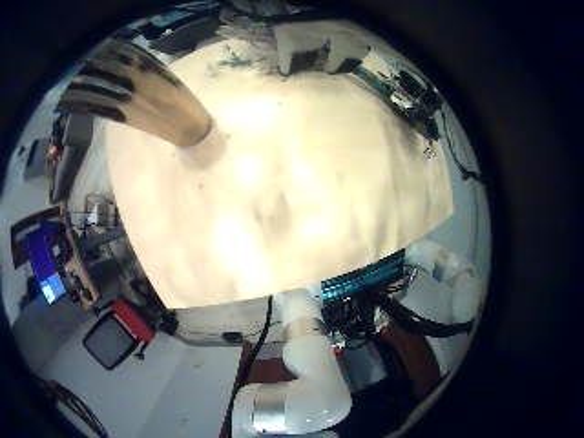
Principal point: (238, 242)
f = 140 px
Query: For the point at (199, 250) and the point at (312, 152), whose distance to the camera is larger?
A: the point at (199, 250)
B: the point at (312, 152)
Result: A
Query: Give me the range from the camera to the point at (243, 289).
A: 23.7 cm
B: 33.5 cm
C: 16.7 cm
Result: B
Query: Please compute the straight-line distance between the point at (152, 232) and the point at (208, 218).
A: 8.1 cm
B: 12.1 cm
C: 5.4 cm
D: 18.1 cm
Result: D
Query: What is the distance between the camera and the point at (323, 291)?
A: 35.6 cm
B: 20.2 cm
C: 11.5 cm
D: 6.5 cm
Result: A
Query: depth from camera for the point at (208, 218)
A: 29.5 cm
B: 16.5 cm
Result: A
